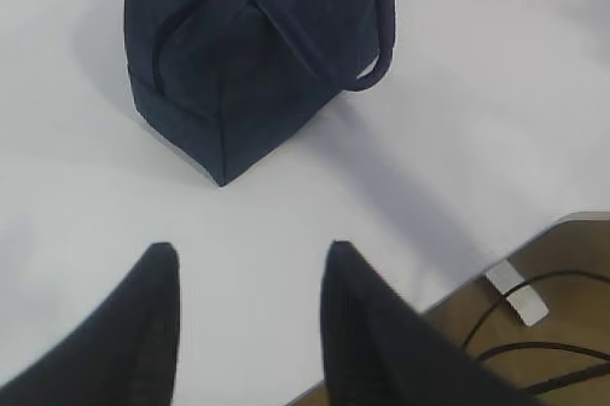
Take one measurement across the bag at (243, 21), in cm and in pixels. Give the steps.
True span: about 19.7 cm
Opposite edges: (123, 21), (394, 21)
Span in pixels = 394 - 123 = 271 px
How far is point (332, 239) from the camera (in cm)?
48.3
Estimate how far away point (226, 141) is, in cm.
45.9
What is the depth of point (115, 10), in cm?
62.6
